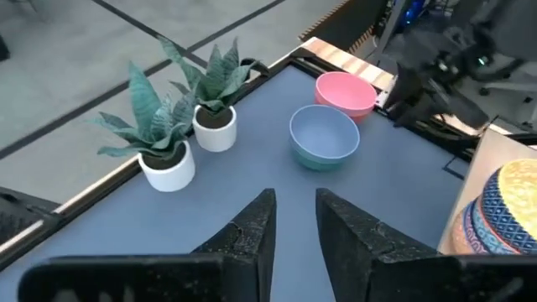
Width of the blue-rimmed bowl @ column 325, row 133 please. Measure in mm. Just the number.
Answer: 148
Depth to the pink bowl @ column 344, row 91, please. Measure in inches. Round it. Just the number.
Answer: 28
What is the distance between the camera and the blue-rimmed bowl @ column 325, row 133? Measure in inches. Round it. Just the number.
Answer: 25
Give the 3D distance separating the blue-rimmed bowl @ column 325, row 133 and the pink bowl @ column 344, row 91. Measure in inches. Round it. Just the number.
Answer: 6
